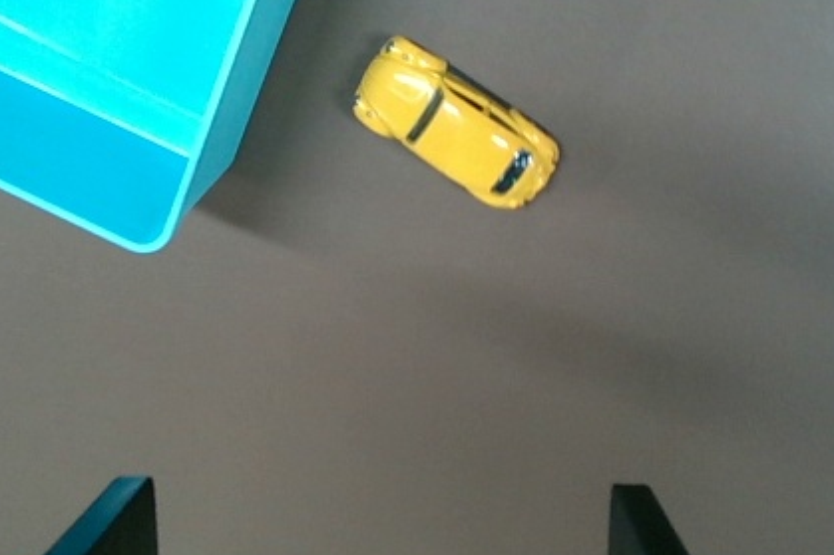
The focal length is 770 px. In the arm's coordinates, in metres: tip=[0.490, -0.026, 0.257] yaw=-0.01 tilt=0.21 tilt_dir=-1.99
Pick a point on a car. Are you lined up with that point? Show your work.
Car: at (454, 148)
Spot straight below the gripper: (452, 215)
Offset right in the image ≈ 0.004 m
Offset up in the image ≈ 0.042 m
Image right, in the arm's axes = (cos(yaw), sin(yaw)) = (cos(-0.01), sin(-0.01)) = (1.000, -0.010)
Image up, in the arm's axes = (-sin(yaw), cos(yaw)) = (0.010, 1.000)
Move = offset right × image right + offset up × image up = 0.004 × (1.000, -0.010) + 0.042 × (0.010, 1.000) = (0.004, 0.042) m
Goal = tip + move = (0.490, -0.026) + (0.004, 0.042) = (0.494, 0.016) m
Distance to move = √(0.004² + 0.042²) = 0.042 m
Lined up (within 0.02 m)? 0.042 ≥ 0.02, so no
